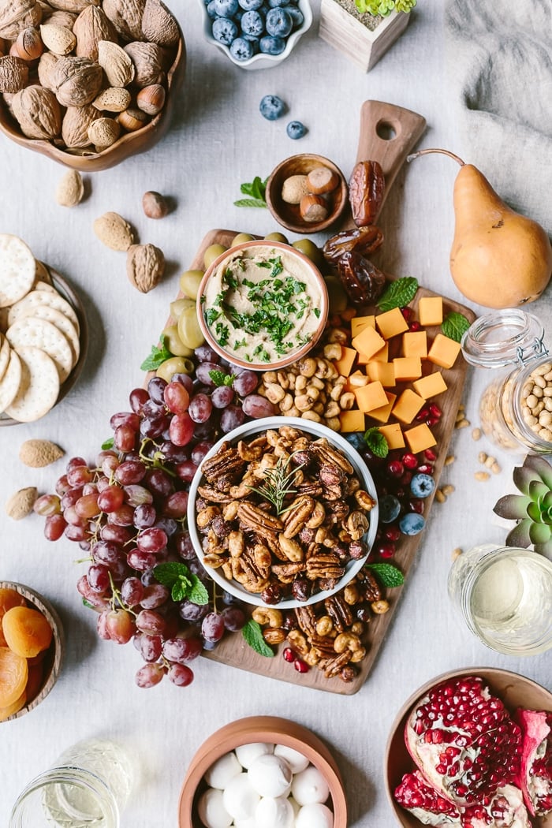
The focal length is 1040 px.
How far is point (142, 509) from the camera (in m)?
0.701
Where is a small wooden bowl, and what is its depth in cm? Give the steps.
Location: (292, 210)
Edge pixels: (269, 177), (343, 211)
Apparent span = √((343 − 269)² + (211 − 177)²) = 81 px
True span ≈ 5.8 cm
Distance = focal length × true span / apparent span = 1040 × 5.8 / 81 = 74.5 cm
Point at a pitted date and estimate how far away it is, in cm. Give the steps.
Location: (366, 192)
Edge pixels: (363, 226), (369, 161)
Apparent span = √((369 − 363)² + (226 − 161)²) = 65 px
True span ≈ 4.6 cm
Distance = focal length × true span / apparent span = 1040 × 4.6 / 65 = 73.6 cm
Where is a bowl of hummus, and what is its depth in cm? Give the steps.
Location: (262, 305)
Edge pixels: (199, 318), (327, 291)
Apparent span = √((327 − 199)² + (318 − 291)²) = 131 px
True span ≈ 8.7 cm
Distance = focal length × true span / apparent span = 1040 × 8.7 / 131 = 69.1 cm
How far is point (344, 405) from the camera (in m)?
0.720
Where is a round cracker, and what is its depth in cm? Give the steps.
Location: (42, 300)
Edge pixels: (13, 305), (72, 308)
Apparent span = √((72 − 13)² + (308 − 305)²) = 59 px
True span ≈ 4.3 cm
Distance = focal length × true span / apparent span = 1040 × 4.3 / 59 = 75.8 cm
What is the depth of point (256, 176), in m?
0.776
